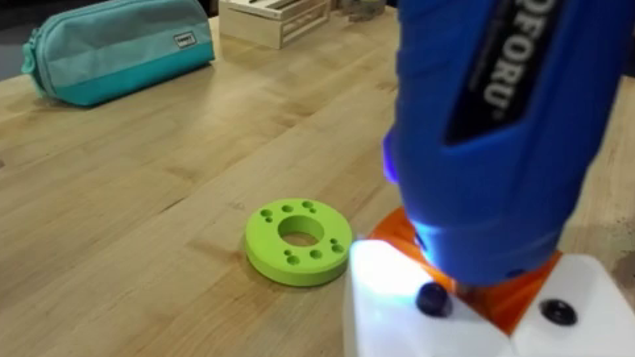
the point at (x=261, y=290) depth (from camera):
35.9 centimetres.
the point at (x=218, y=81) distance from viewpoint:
63.0 centimetres.
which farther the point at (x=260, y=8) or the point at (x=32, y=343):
The point at (x=260, y=8).
